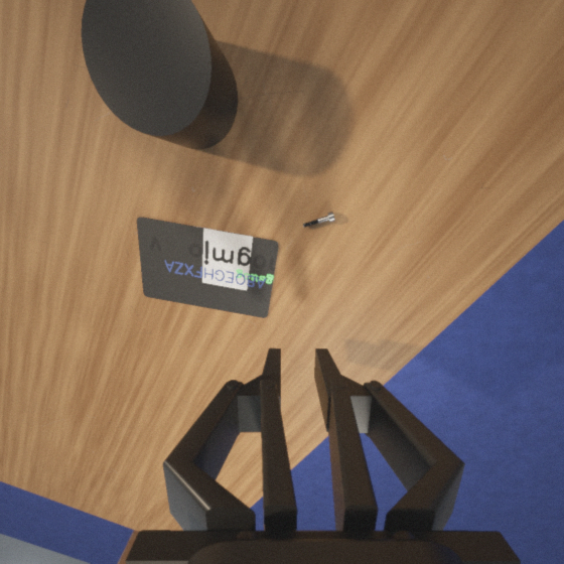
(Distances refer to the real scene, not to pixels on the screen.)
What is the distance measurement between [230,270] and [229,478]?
23.0cm

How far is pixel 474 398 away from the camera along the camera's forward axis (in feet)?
4.055

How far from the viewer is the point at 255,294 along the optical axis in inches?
5.85

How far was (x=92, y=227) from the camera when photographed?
140 mm

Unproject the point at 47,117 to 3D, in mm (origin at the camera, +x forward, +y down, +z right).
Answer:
(119, -86, -122)

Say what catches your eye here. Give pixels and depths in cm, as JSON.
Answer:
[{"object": "bolt", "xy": [321, 220], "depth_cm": 12.4}, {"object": "card", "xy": [206, 267], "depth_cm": 14.4}, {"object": "cylinder", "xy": [160, 69], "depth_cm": 7.9}]

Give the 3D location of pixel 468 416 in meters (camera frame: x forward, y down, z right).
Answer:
(1.290, 0.760, 1.057)

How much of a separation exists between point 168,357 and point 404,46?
226mm

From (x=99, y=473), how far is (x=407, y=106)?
417 mm

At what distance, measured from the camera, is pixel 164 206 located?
0.132 meters

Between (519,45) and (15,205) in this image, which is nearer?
(519,45)

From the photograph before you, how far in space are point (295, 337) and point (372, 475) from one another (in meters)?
2.009

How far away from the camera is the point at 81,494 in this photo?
27.2 cm

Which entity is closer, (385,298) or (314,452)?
(385,298)

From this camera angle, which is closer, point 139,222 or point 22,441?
point 139,222

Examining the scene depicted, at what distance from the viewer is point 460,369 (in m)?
1.169

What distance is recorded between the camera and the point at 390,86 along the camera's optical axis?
103 mm

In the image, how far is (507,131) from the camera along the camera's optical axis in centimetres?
10.6
